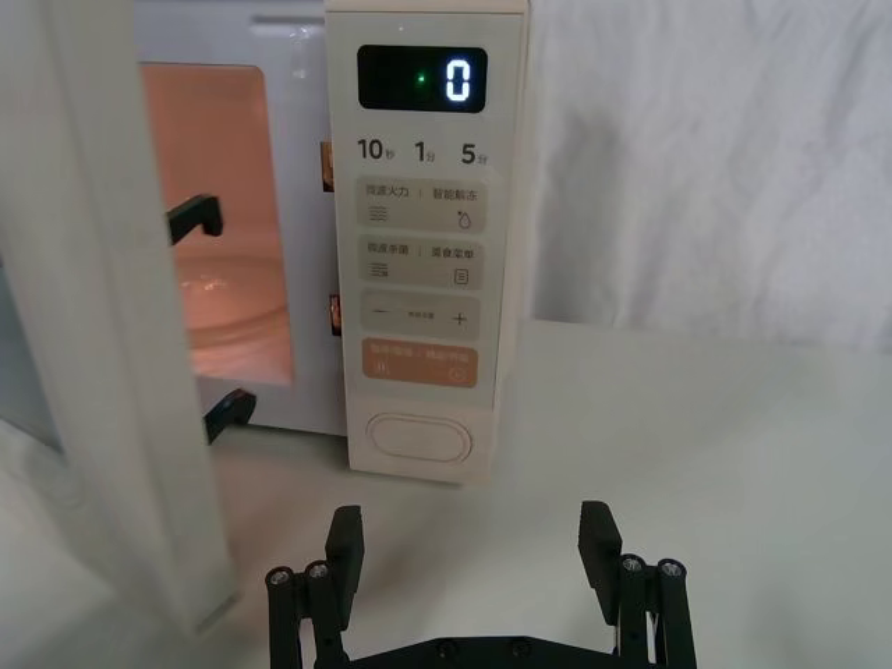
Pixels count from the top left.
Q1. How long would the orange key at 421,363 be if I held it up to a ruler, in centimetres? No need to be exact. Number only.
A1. 6

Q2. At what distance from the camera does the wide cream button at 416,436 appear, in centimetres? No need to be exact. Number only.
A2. 30

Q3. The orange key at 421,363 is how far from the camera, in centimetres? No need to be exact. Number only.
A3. 28

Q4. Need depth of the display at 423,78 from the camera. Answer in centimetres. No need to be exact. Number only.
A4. 22

